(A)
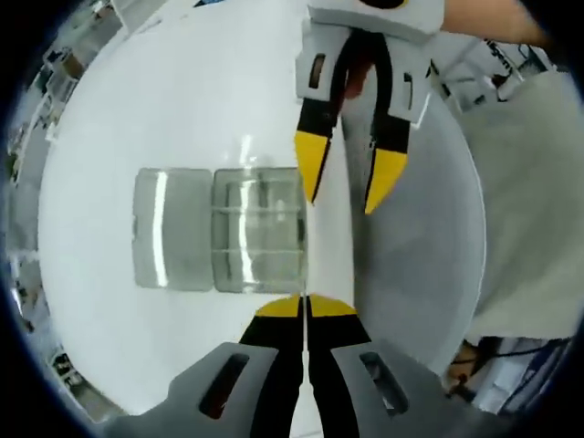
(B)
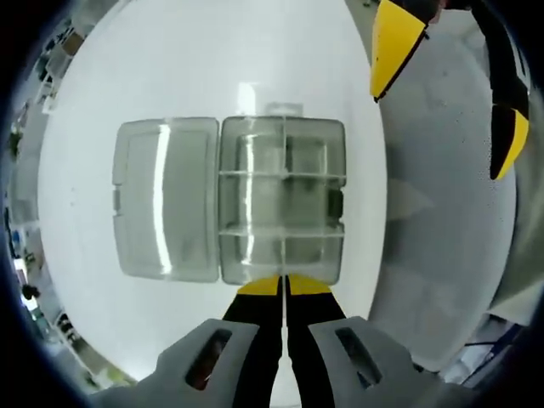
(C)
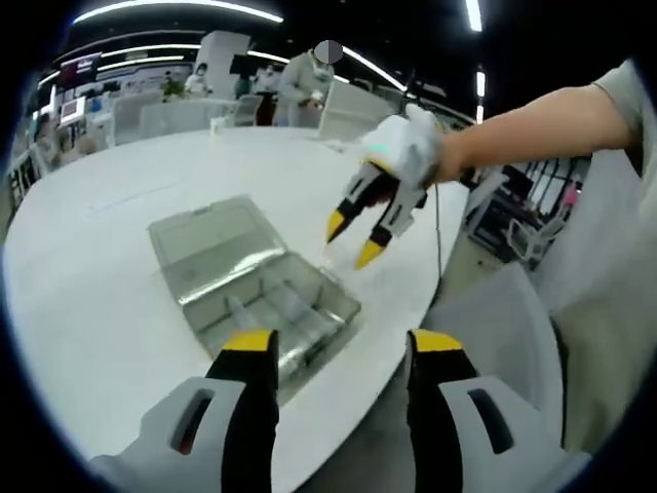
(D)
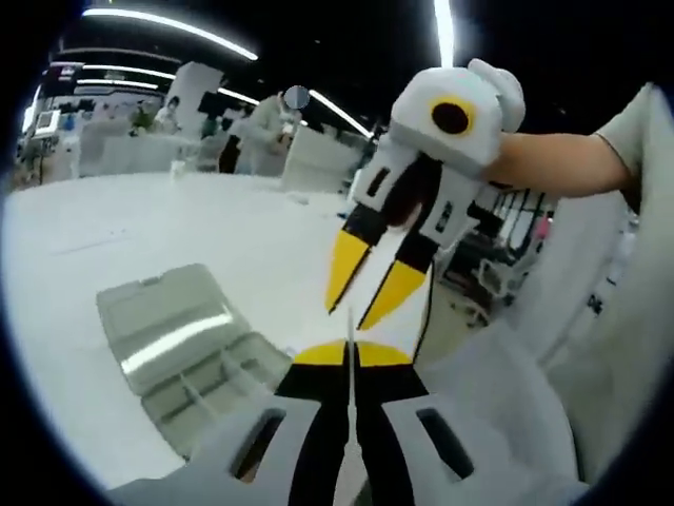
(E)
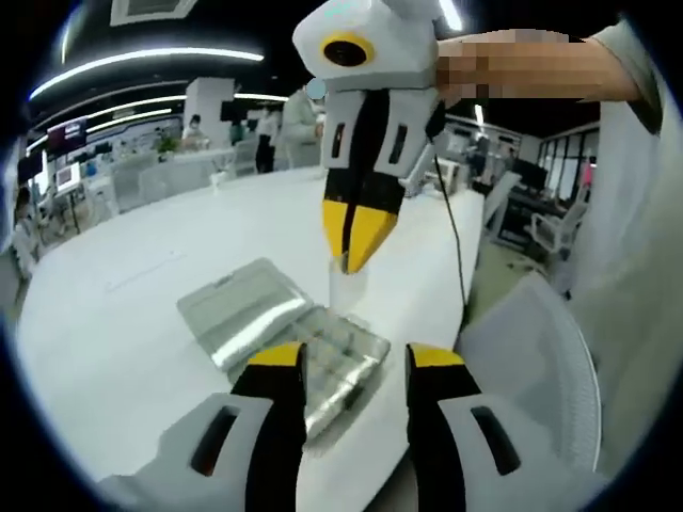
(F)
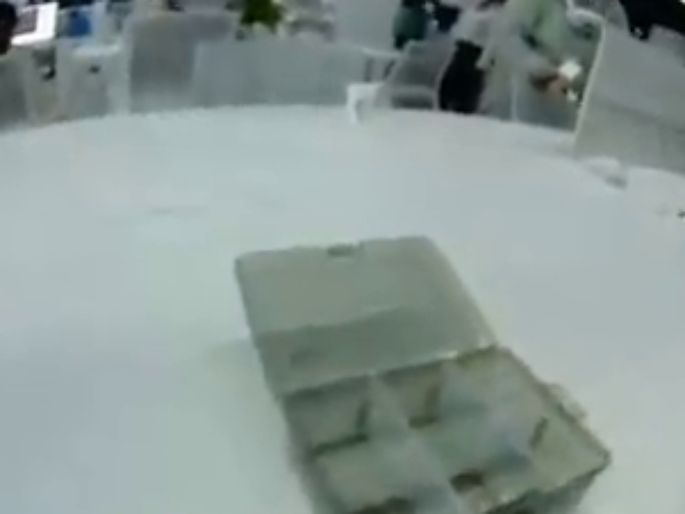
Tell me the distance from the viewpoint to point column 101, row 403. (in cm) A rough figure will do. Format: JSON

{"value_cm": 30}

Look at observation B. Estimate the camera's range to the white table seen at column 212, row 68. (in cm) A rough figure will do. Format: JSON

{"value_cm": 20}

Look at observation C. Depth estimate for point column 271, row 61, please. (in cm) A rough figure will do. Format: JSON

{"value_cm": 285}

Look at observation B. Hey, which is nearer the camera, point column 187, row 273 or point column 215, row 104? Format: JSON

{"value": "point column 187, row 273"}

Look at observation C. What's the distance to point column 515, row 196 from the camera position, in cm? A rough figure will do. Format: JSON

{"value_cm": 237}

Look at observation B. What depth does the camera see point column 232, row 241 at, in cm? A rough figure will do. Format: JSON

{"value_cm": 19}

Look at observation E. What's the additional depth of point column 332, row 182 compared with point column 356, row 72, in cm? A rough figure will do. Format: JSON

{"value_cm": 4}

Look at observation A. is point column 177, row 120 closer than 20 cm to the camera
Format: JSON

{"value": false}

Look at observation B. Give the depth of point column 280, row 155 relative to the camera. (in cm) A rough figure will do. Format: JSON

{"value_cm": 20}

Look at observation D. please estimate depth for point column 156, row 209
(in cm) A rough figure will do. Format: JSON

{"value_cm": 46}

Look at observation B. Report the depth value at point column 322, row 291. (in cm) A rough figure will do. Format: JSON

{"value_cm": 8}

